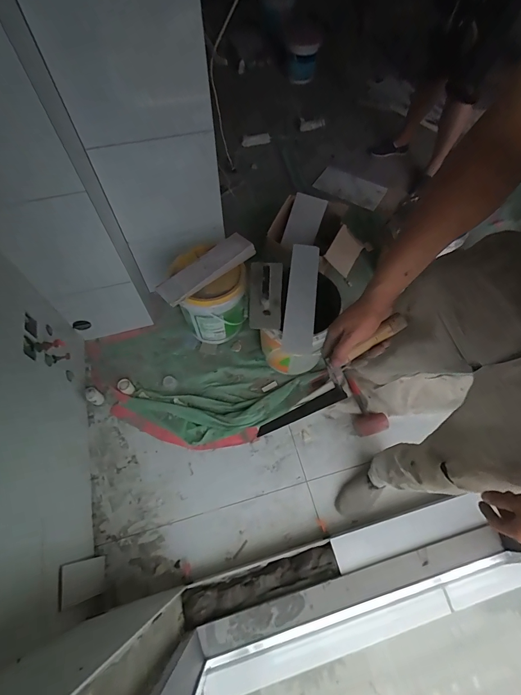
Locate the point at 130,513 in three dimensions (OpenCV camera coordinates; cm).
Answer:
(-47.6, 60.3, 124.7)

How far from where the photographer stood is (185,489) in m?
1.29

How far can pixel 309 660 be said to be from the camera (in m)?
0.99

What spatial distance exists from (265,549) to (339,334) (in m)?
0.96

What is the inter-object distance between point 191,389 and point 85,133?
37.12 inches

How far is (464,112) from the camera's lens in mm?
1755

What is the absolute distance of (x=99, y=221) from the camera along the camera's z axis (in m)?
1.08

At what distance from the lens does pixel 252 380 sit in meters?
1.48

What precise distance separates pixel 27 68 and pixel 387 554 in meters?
1.62

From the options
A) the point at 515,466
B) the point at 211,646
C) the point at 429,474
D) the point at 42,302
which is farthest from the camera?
the point at 42,302

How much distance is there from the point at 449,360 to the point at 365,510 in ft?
2.48

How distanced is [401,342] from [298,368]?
0.78 meters

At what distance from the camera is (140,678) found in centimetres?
64.8

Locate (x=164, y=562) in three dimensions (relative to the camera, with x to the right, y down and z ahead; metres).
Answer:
(-0.330, 0.738, 1.175)

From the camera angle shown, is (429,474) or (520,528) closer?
(520,528)

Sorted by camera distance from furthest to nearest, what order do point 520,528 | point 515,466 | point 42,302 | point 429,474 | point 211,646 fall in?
1. point 42,302
2. point 211,646
3. point 429,474
4. point 515,466
5. point 520,528

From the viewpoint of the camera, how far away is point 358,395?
4.709ft

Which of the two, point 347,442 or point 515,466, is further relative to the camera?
point 347,442

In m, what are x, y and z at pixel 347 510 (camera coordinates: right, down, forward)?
(0.312, 0.587, 1.230)

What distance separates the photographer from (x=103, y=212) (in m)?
1.26

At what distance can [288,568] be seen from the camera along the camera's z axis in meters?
1.11

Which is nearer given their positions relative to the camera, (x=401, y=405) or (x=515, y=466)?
(x=515, y=466)

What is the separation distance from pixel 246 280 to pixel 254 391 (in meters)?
0.47
